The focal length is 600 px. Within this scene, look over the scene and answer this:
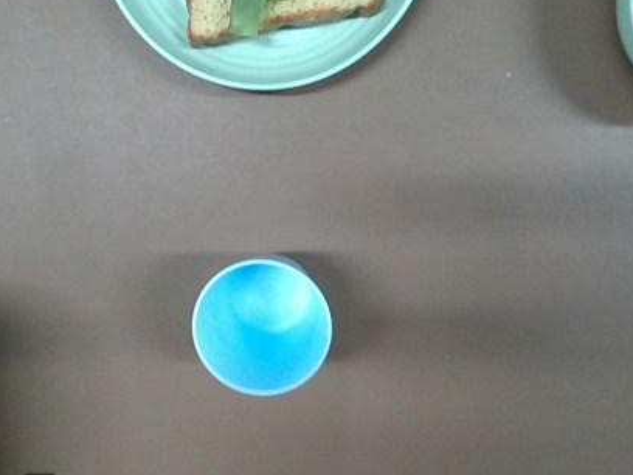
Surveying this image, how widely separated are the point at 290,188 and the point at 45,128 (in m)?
0.17

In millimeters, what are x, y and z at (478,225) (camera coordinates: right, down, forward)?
(105, -7, 403)

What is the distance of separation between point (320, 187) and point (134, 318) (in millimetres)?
158

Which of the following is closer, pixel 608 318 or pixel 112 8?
pixel 112 8

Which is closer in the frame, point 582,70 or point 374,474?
point 582,70

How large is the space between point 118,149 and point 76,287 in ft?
0.33

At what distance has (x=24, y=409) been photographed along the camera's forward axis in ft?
1.37

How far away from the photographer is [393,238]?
1.326ft

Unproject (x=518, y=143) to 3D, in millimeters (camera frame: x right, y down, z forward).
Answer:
(128, -59, 397)

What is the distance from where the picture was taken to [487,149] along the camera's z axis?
1.302 feet

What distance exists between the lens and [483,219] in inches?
15.86

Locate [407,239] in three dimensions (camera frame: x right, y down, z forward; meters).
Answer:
(0.059, 0.002, 0.404)

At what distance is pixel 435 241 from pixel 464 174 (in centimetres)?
4.7

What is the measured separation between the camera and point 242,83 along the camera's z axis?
36.4 centimetres

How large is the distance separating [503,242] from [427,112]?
0.10 m

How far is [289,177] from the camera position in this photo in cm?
39.8

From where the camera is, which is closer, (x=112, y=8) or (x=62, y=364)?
(x=112, y=8)

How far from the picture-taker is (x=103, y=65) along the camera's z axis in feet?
1.27

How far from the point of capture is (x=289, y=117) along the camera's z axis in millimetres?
393

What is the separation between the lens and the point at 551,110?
39.4 centimetres

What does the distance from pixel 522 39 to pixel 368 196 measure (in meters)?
0.13
